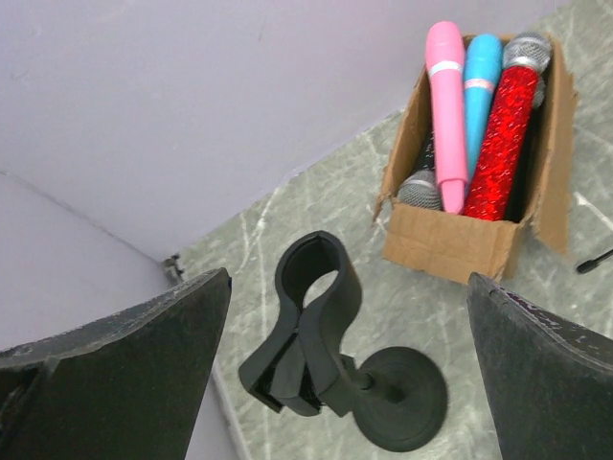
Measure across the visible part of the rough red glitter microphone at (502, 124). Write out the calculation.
Physical span ≈ 3.8 cm
Opposite edges: (488, 121), (525, 130)
Apparent span = √((525 - 488)² + (130 - 121)²) = 38 px
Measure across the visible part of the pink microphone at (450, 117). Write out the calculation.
Physical span ≈ 3.3 cm
Opposite edges: (432, 117), (464, 117)
Apparent span = 464 - 432 = 32 px
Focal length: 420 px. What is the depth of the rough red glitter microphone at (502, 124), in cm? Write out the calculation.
Depth = focal length · physical span / apparent span = 420 · 3.8 / 38 = 42.0 cm
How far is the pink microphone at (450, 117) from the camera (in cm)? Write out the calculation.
Depth = focal length · physical span / apparent span = 420 · 3.3 / 32 = 43.3 cm
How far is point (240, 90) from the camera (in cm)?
50.9
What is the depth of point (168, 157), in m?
0.528
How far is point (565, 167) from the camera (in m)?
0.436
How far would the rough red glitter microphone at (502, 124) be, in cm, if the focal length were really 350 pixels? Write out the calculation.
Depth = focal length · physical span / apparent span = 350 · 3.8 / 38 = 35.0 cm
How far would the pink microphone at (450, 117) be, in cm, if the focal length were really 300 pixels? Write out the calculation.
Depth = focal length · physical span / apparent span = 300 · 3.3 / 32 = 30.9 cm
